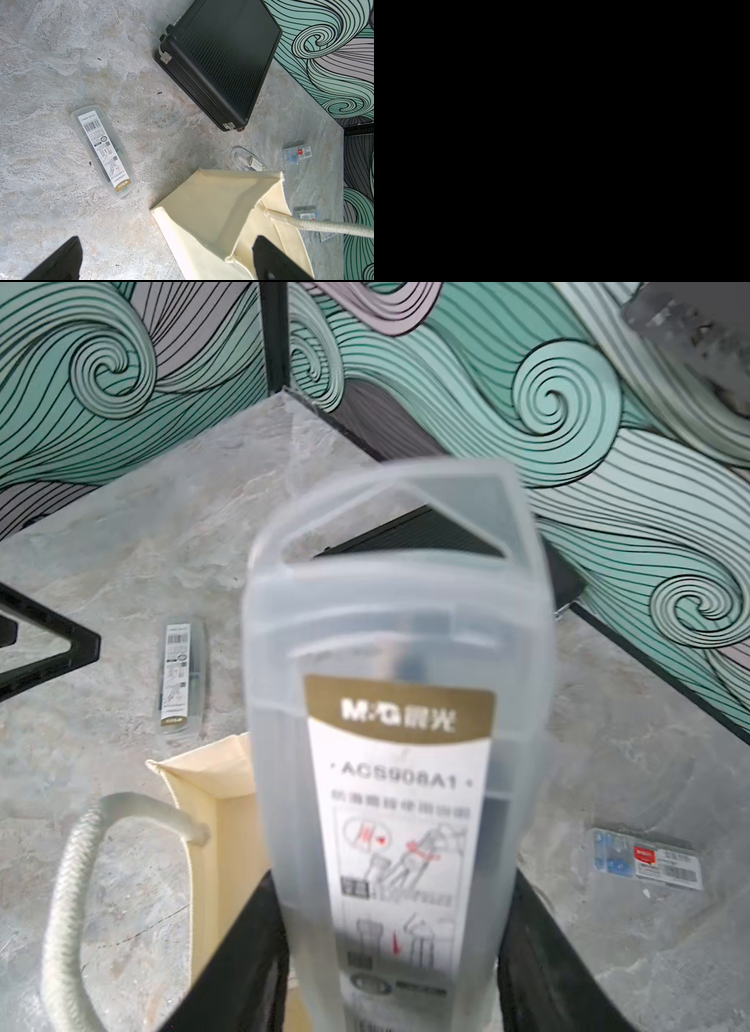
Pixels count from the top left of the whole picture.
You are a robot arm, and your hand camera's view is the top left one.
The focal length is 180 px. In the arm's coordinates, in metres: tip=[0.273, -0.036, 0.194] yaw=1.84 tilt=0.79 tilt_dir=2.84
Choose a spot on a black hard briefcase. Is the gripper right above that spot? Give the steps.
Black hard briefcase: pixel (218, 51)
Spot straight below the gripper: (105, 199)
Offset right in the picture ≈ 0.174 m
Offset up in the picture ≈ 0.243 m
Picture right, in the arm's axes = (cos(yaw), sin(yaw)) = (cos(1.84), sin(1.84)) = (-0.266, 0.964)
Picture up, in the arm's axes = (-sin(yaw), cos(yaw)) = (-0.964, -0.266)
Move = offset right × picture right + offset up × picture up = 0.174 × (-0.266, 0.964) + 0.243 × (-0.964, -0.266) = (-0.281, 0.103) m
Goal = tip + move = (0.273, -0.036) + (-0.281, 0.103) = (-0.008, 0.067) m
Distance to move = √((-0.281)² + 0.103²) = 0.299 m
Lined up (within 0.02 m)? 0.299 ≥ 0.02, so no
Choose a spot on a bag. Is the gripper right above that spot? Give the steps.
Bag: pixel (205, 212)
Spot straight below the gripper: (105, 199)
Offset right in the picture ≈ 0.106 m
Offset up in the picture ≈ -0.012 m
Picture right, in the arm's axes = (cos(yaw), sin(yaw)) = (cos(1.84), sin(1.84)) = (-0.266, 0.964)
Picture up, in the arm's axes = (-sin(yaw), cos(yaw)) = (-0.964, -0.266)
Move = offset right × picture right + offset up × picture up = 0.106 × (-0.266, 0.964) + (-0.012) × (-0.964, -0.266) = (-0.017, 0.105) m
Goal = tip + move = (0.273, -0.036) + (-0.017, 0.105) = (0.256, 0.069) m
Distance to move = √((-0.017)² + 0.105²) = 0.106 m
Lined up (within 0.02 m)? 0.106 ≥ 0.02, so no
